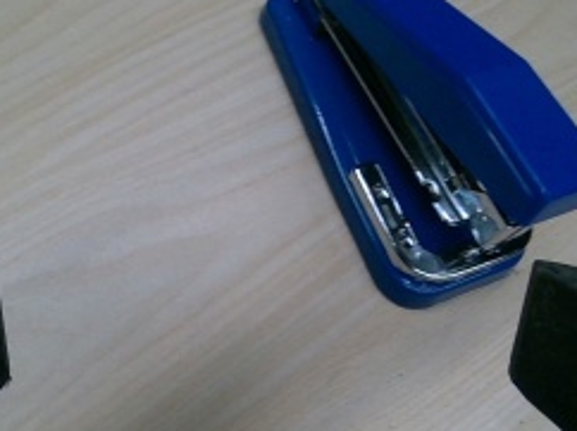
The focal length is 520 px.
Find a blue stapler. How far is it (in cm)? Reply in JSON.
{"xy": [461, 160], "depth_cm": 14.5}
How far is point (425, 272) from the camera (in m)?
0.169
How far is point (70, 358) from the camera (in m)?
0.157
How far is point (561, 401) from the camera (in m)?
0.083
